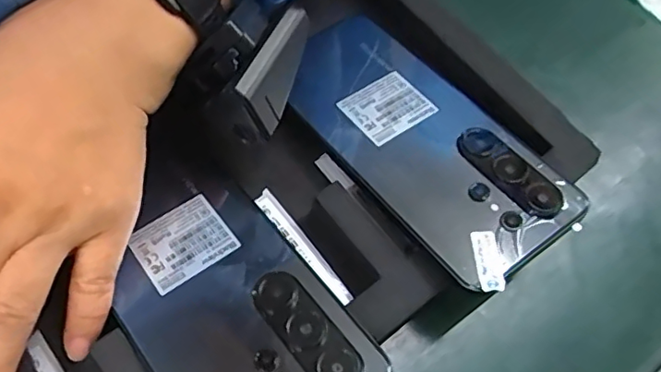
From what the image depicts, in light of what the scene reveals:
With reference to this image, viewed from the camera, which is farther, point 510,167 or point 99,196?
point 510,167

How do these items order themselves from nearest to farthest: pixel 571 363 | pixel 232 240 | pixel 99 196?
pixel 99 196, pixel 232 240, pixel 571 363

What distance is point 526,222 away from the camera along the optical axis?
25.3 cm

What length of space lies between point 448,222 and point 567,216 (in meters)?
0.05

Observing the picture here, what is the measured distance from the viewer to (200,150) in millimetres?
261

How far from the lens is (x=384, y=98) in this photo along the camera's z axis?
29.6cm

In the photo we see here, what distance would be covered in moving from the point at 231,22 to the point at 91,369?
15.8 cm

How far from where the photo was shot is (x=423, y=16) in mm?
324

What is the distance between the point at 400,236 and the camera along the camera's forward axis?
265mm

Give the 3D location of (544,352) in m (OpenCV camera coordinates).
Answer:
(0.106, 0.083, 0.277)

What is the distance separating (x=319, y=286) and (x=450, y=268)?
0.186 ft

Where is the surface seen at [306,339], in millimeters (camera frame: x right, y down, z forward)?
(-9, 61, 221)

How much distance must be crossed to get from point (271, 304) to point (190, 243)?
1.86 inches

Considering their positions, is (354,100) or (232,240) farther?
(354,100)

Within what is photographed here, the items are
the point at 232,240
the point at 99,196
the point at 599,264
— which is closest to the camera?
the point at 99,196

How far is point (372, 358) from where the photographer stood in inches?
8.56

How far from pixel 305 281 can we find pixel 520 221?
0.10 meters

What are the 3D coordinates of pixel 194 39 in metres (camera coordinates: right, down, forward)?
(-0.058, -0.062, 0.241)

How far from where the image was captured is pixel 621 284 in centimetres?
30.1

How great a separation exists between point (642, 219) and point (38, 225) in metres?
0.31

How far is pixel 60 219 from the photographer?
0.21 m

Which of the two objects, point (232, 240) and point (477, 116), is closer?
point (232, 240)

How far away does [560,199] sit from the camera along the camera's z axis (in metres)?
0.26
